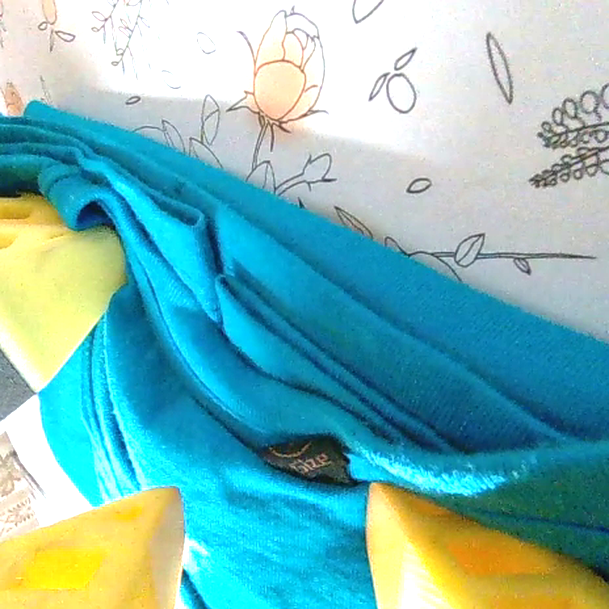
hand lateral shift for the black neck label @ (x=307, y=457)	Right by 6 millimeters.
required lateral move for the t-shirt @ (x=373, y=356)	Right.
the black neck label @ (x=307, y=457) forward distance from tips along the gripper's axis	6 millimeters.
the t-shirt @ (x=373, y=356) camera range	83 millimeters.
